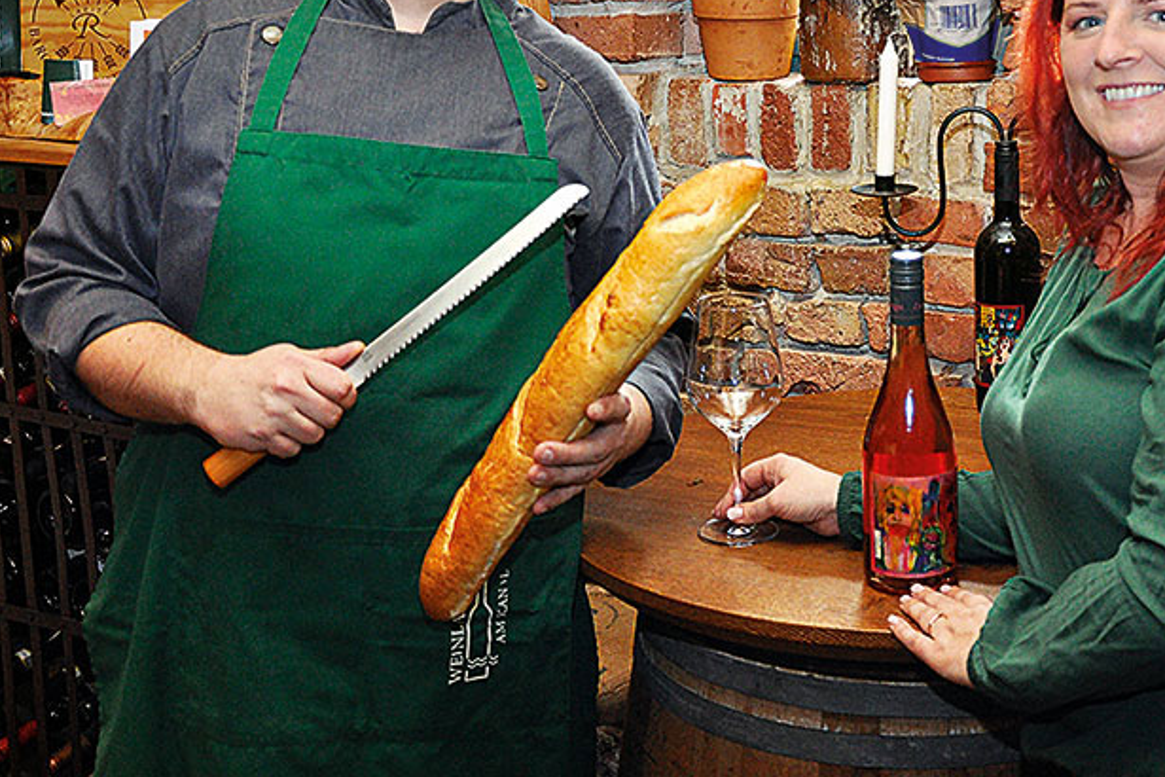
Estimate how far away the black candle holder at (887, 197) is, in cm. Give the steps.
Endpoints: (883, 221), (1016, 123)
Real span ≈ 25.3 cm
Span in pixels = √((1016 - 883)² + (221 - 123)²) = 165 px
Focal length ≈ 1540 px
Depth = focal length · real span / span in pixels = 1540 · 25.3 / 165 = 236.1 cm
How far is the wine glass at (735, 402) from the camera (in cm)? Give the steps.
Endpoints: (735, 289), (735, 547)
Real span ≈ 28.9 cm
Span in pixels = 547 - 289 = 258 px
Depth = focal length · real span / span in pixels = 1540 · 28.9 / 258 = 172.5 cm
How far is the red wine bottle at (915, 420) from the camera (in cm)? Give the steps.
Endpoints: (907, 249), (907, 590)
Real span ≈ 34.9 cm
Span in pixels = 590 - 249 = 341 px
Depth = focal length · real span / span in pixels = 1540 · 34.9 / 341 = 157.6 cm
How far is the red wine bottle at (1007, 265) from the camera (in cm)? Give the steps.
Endpoints: (1014, 123), (979, 407)
Real span ≈ 39.2 cm
Span in pixels = √((1014 - 979)² + (407 - 123)²) = 286 px
Depth = focal length · real span / span in pixels = 1540 · 39.2 / 286 = 211.1 cm
